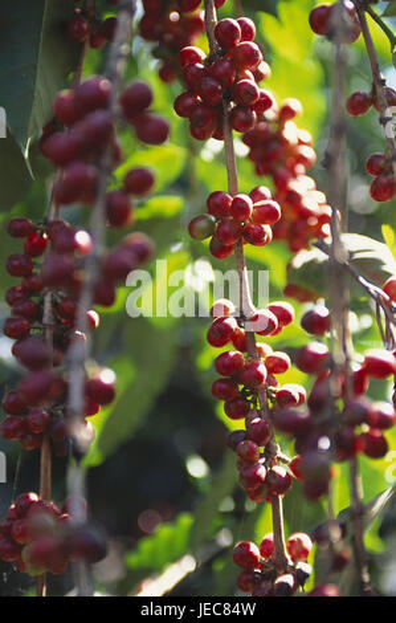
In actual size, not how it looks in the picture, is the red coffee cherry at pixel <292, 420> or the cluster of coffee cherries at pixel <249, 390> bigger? Measured along its longest side, the larger of the red coffee cherry at pixel <292, 420> and the cluster of coffee cherries at pixel <249, 390> is the cluster of coffee cherries.
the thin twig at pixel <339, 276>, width From the image, the width of the thin twig at pixel <339, 276> is estimated at 0.005 m.
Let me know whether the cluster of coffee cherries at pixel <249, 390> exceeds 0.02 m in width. yes
